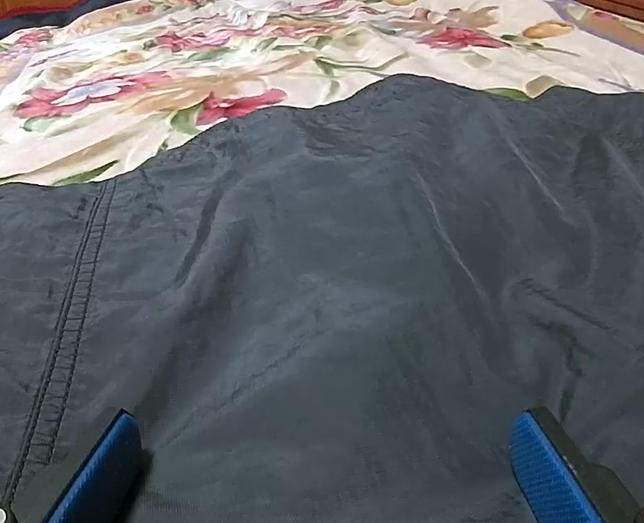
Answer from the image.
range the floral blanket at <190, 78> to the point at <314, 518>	23 inches.
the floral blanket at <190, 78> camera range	24 inches.
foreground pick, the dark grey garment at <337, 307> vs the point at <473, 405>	The point at <473, 405>.
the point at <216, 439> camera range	5 inches.
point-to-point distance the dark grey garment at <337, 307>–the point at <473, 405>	2 inches.
